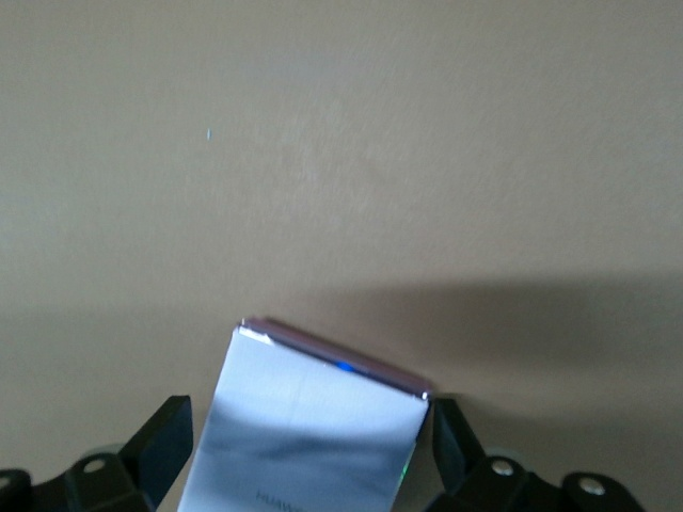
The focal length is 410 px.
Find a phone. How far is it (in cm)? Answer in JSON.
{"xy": [312, 429], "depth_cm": 14.3}
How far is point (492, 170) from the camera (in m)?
0.148
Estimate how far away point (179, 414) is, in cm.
13.9
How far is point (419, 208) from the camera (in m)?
0.153
